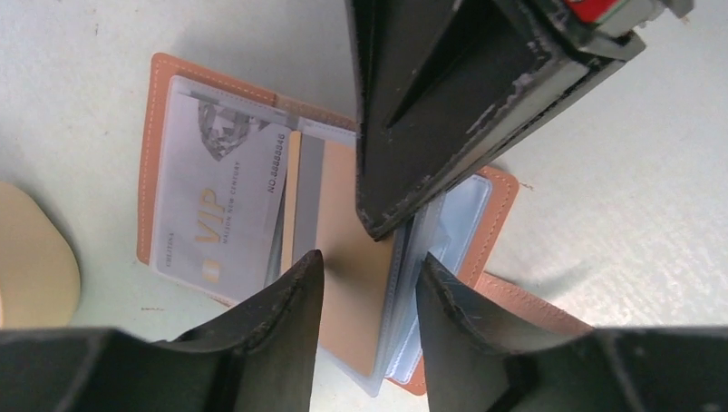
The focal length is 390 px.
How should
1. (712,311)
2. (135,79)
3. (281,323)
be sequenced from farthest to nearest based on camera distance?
(135,79), (712,311), (281,323)

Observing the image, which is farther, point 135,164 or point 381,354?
point 135,164

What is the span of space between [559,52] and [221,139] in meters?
0.13

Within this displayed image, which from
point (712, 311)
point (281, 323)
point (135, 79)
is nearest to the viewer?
point (281, 323)

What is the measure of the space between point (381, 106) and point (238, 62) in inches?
4.00

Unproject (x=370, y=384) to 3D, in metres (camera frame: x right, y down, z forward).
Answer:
(0.003, 0.071, 0.154)

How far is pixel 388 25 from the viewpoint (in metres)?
0.10

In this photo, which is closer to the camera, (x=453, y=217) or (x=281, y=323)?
(x=281, y=323)

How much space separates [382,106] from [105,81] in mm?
173

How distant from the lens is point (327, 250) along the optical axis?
0.501ft

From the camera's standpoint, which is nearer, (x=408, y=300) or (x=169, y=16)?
(x=408, y=300)

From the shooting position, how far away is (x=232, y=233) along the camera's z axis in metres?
0.18

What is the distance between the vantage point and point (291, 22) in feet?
0.56

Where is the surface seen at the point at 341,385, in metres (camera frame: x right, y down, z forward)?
(-0.011, 0.085, 0.184)

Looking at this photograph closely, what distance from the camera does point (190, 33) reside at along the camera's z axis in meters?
0.19

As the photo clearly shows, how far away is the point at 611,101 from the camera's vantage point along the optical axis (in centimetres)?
13.9

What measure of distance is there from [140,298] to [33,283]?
0.159ft

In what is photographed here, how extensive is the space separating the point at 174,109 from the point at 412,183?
0.365 ft

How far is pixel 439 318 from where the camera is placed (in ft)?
0.30

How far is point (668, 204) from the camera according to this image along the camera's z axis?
137 millimetres

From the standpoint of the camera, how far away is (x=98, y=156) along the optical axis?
21.2 centimetres

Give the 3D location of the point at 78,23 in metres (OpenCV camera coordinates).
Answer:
(-0.149, -0.095, 0.206)

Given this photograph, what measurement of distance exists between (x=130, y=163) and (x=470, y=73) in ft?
0.62
